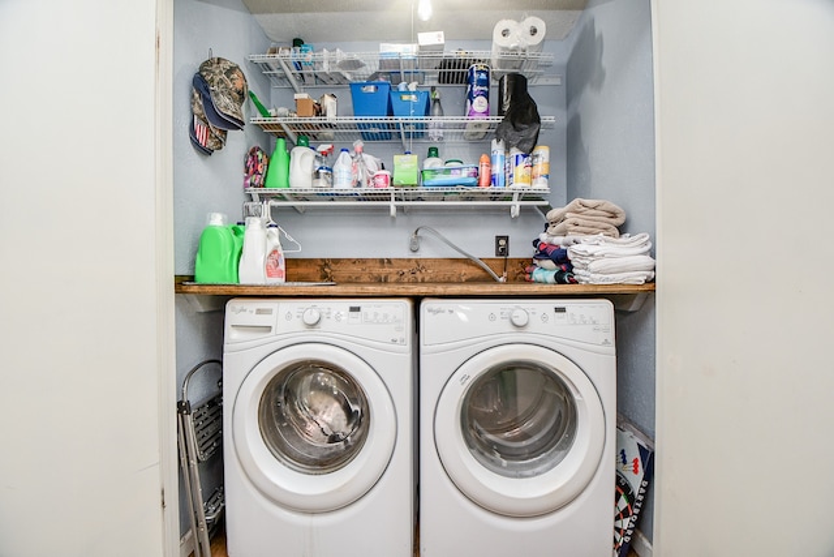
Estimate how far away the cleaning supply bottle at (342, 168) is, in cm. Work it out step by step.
Edges: (343, 148), (342, 189)
True span: about 21.1 cm
Span in pixels = sqrt((343 - 342)^2 + (189 - 148)^2) = 41 px
Focal length: about 330 px
Distance from the camera = focal length * true span / span in pixels = 330 * 21.1 / 41 = 169.8 cm
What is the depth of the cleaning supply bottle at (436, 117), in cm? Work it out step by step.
Edges: (435, 87), (434, 141)
True span: about 29.4 cm
Span in pixels = sqrt((435 - 434)^2 + (141 - 87)^2) = 54 px
Distance from the camera = focal length * true span / span in pixels = 330 * 29.4 / 54 = 179.7 cm
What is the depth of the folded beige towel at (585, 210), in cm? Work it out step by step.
Edges: (546, 214), (626, 216)
True span: about 31.8 cm
Span in pixels = sqrt((626 - 546)^2 + (216 - 214)^2) = 80 px
Distance from the camera = focal length * true span / span in pixels = 330 * 31.8 / 80 = 131.2 cm
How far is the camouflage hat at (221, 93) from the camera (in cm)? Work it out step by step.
Edges: (212, 57), (242, 129)
True span: about 31.0 cm
Span in pixels = sqrt((242 - 212)^2 + (129 - 57)^2) = 78 px
Distance from the camera = focal length * true span / span in pixels = 330 * 31.0 / 78 = 131.2 cm
